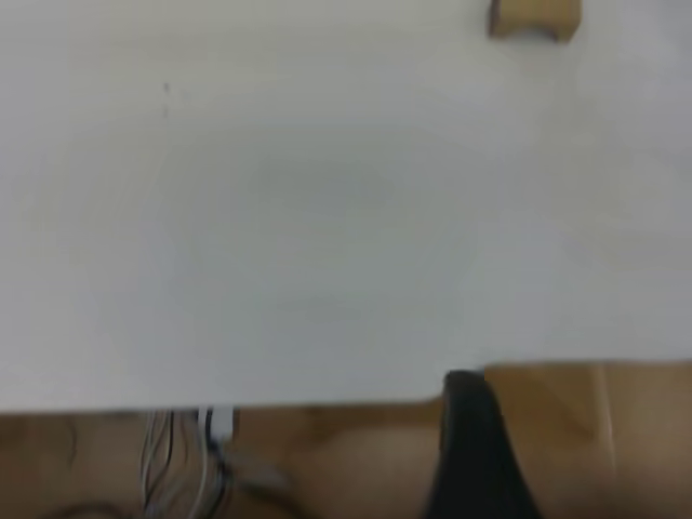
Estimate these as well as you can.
Query: What's the depth to the surface at [345, 218]? In m, please. Return JSON.
Result: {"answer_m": 0.475}
Query: Work out which of the surface at [531, 343] and the surface at [2, 426] is closer to the camera. Return JSON.
Result: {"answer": "surface at [531, 343]"}
Query: Estimate how far from the lens the surface at [238, 67] is. In m, please. Return JSON.
Result: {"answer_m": 0.502}
Query: What depth does the camera see the surface at [539, 182] at? In m, please. Return JSON.
Result: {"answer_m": 0.485}
